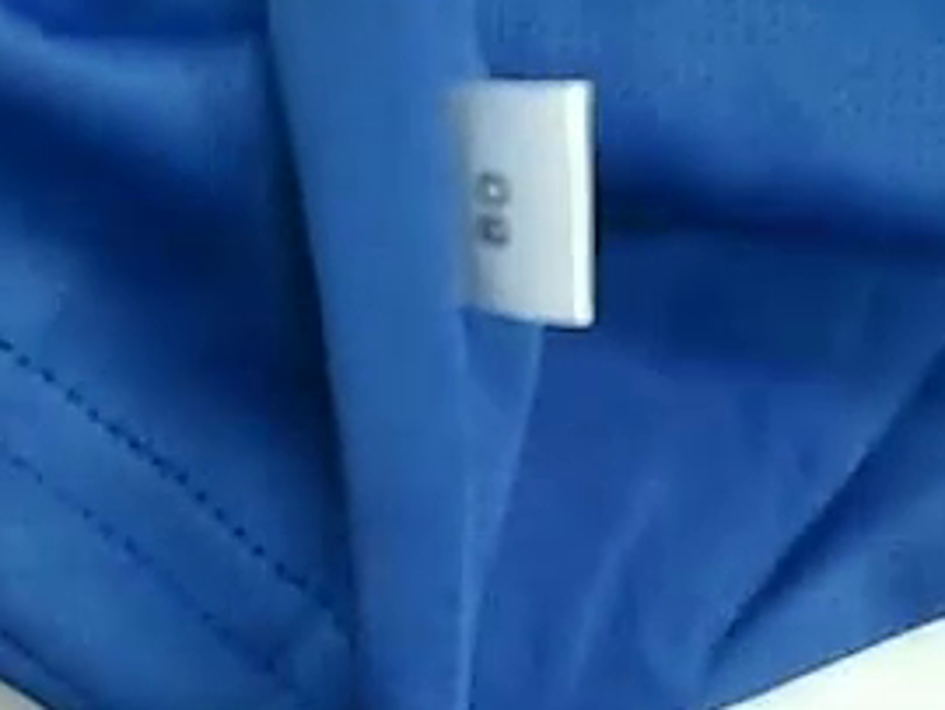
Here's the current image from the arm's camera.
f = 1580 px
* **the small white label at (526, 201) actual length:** 20mm
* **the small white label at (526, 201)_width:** 11mm
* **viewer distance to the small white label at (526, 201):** 139mm
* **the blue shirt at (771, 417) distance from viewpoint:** 157mm
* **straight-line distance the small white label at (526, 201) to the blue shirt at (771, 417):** 35mm
